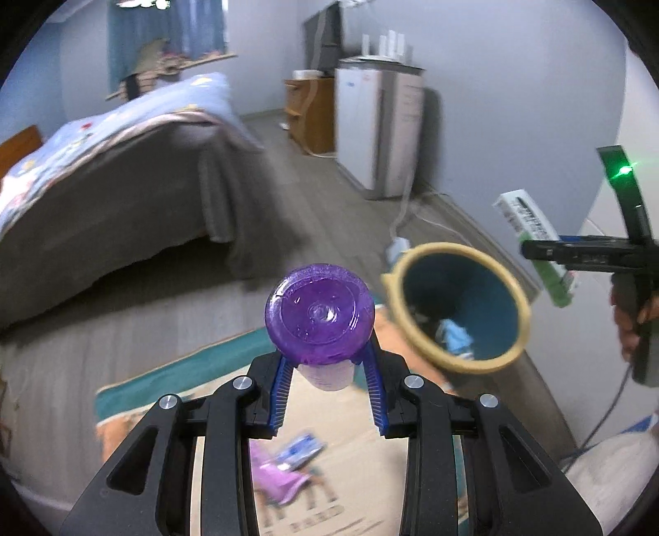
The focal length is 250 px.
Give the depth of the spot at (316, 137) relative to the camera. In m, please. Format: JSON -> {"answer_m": 1.422}
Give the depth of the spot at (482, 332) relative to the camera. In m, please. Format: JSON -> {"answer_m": 0.467}
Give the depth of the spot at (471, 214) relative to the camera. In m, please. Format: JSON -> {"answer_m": 0.858}
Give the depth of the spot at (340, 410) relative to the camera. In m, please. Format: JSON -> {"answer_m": 0.282}
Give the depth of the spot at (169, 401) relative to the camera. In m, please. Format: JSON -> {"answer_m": 0.061}
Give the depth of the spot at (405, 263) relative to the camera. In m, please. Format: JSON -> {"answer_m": 0.415}
